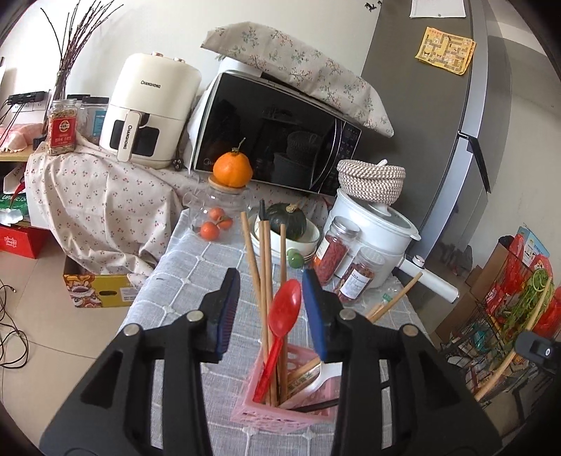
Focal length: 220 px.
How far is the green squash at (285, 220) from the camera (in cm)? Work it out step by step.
True size ≈ 8.8 cm
Edge pixels: (268, 219), (307, 223)
Apparent size = √((307 - 268)² + (223 - 219)²) = 39 px
Depth = focal length × true size / apparent size = 220 × 8.8 / 39 = 49.6 cm
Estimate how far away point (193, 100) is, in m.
0.496
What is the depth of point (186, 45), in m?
0.515
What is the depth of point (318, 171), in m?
0.614
